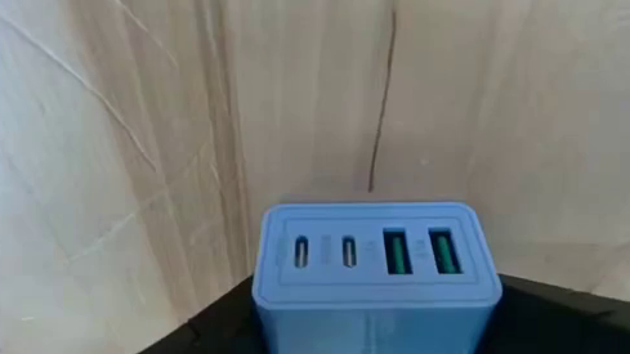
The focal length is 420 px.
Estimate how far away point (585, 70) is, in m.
0.070
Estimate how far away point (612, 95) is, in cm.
7.4
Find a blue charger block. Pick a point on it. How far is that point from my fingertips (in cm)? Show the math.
Where the fingertips would meet: at (370, 288), depth: about 10.9 cm
Blue charger block: at (370, 303), depth: about 7.4 cm
Forward = object depth - fingertip depth = 7.4 - 10.9 = -3.5 cm
Right of the fingertips: about -0.3 cm
Down from the fingertips: about -0.3 cm
Total distance = sqrt(forward^2 + right^2 + down^2) = sqrt((-3.5)^2 + (-0.3)^2 + (-0.3)^2) = 3.5 cm
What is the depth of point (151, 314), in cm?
12.3
